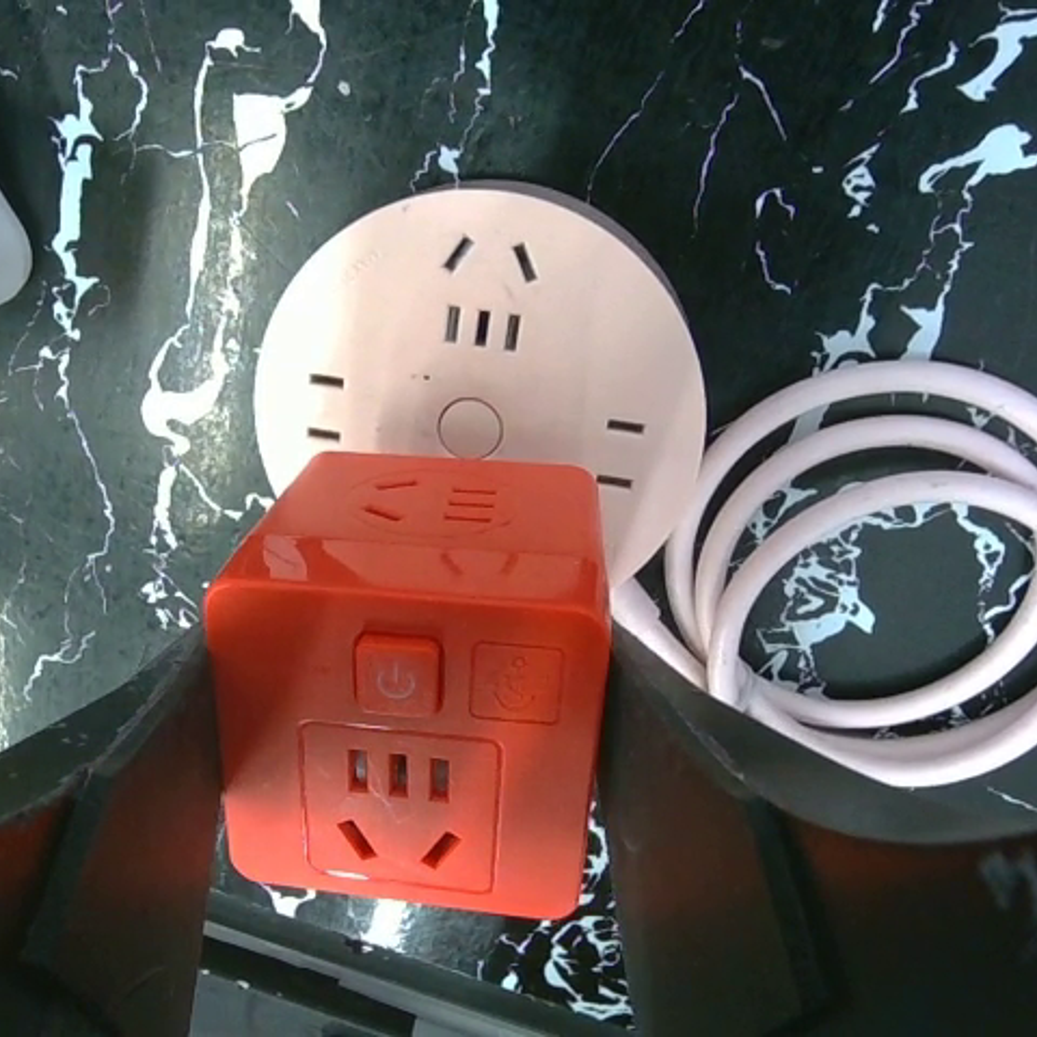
### width of the red plug cube? In inches, please. No need to be exact. Say it as you would aloud.
two inches

### Depth to the red plug cube, please. In inches, please. No need to be exact. Say it as you would aloud.
five inches

